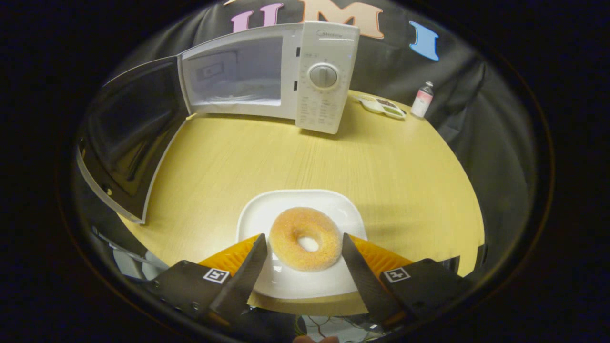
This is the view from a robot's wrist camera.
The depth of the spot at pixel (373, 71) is 18.3 inches.
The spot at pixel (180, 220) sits 5.7 inches from the camera.
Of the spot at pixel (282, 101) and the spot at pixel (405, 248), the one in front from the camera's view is the spot at pixel (405, 248).
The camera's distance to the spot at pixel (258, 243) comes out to 4.7 inches.
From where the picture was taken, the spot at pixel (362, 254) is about 3.9 inches away.
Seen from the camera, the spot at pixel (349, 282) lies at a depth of 4.6 inches.
